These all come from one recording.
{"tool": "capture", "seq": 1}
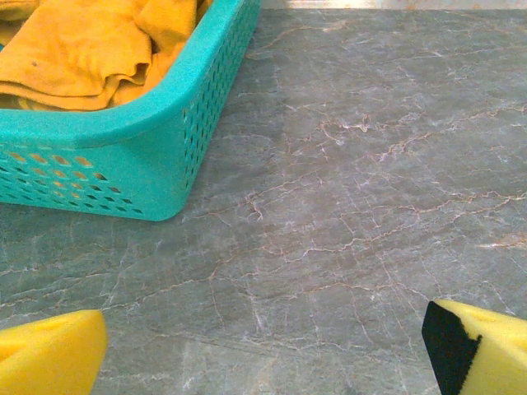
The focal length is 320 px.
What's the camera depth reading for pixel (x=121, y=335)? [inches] 6.4 inches.
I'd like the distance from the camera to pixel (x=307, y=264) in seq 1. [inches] 7.1 inches.
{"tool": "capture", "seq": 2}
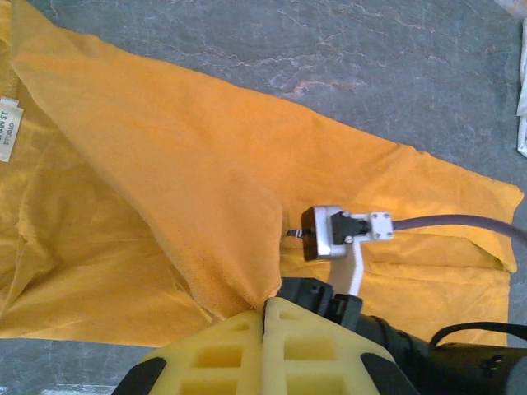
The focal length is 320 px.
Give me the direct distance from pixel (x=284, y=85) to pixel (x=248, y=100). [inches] 2.0 inches.
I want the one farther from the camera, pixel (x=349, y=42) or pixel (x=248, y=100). Pixel (x=349, y=42).
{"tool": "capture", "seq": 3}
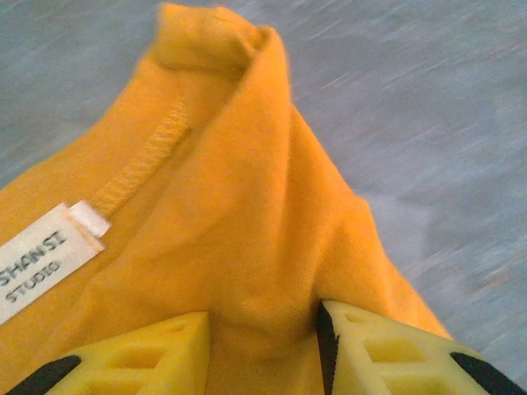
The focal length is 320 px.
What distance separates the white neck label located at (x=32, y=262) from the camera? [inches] 3.6 inches.
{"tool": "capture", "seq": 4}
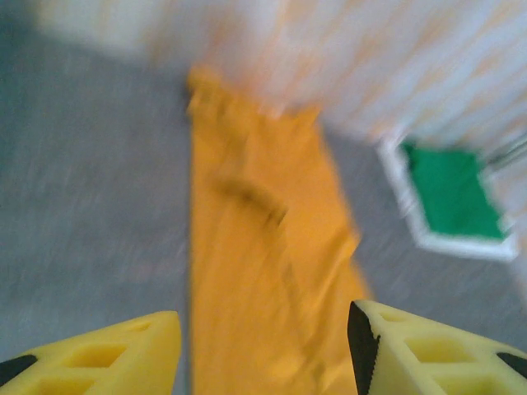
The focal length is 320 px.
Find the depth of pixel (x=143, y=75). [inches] 17.7 inches.
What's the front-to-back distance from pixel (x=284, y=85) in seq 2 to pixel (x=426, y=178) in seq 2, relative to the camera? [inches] 2.9 inches.
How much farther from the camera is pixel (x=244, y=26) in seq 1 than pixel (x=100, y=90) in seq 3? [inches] 7.0 inches.
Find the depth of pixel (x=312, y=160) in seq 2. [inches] 13.2 inches.
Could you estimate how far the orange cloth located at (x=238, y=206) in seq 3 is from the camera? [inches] 3.6 inches.
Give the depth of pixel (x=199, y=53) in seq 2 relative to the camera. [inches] 11.7 inches.
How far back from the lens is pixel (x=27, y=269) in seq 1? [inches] 7.5 inches.
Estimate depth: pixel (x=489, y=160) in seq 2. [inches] 18.3 inches.
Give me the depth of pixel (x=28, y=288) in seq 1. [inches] 7.2 inches.
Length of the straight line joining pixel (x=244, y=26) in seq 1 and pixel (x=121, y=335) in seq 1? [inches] 9.8 inches.
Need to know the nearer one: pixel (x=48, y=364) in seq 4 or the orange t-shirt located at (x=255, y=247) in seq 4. Pixel (x=48, y=364) in seq 4.
